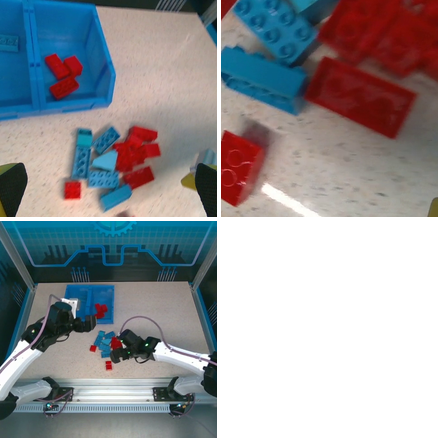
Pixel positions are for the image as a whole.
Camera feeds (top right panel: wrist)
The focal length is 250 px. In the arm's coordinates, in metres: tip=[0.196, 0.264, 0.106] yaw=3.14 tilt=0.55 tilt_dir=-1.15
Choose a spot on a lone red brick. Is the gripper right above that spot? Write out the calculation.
Lone red brick: pixel (234, 167)
Where the gripper would land: (334, 168)
Offset right in the image ≈ -0.069 m
Offset up in the image ≈ 0.003 m
Image right, in the arm's axes = (cos(yaw), sin(yaw)) = (cos(3.14), sin(3.14)) = (-1.000, 0.002)
Image up, in the arm's axes = (-sin(yaw), cos(yaw)) = (-0.002, -1.000)
Move = offset right * image right + offset up * image up = -0.069 * (-1.000, 0.002) + 0.003 * (-0.002, -1.000) = (0.069, -0.003) m
Goal = tip + move = (0.196, 0.264) + (0.069, -0.003) = (0.265, 0.261) m
Length of the move = sqrt(0.069^2 + (-0.003)^2) = 0.069 m
Lined up (within 0.02 m)? 0.069 >= 0.02, so no
